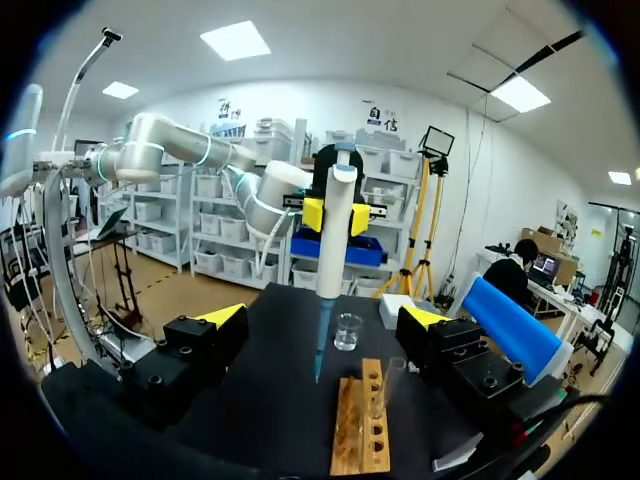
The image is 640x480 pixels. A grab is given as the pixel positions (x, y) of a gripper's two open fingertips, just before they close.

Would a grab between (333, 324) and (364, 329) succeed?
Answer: Yes

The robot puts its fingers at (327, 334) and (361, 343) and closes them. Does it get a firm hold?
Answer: No

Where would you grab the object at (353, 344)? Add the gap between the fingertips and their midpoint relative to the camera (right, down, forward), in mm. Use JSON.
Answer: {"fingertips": [[332, 326], [364, 333]], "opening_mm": 85, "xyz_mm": [61, 246, 496]}

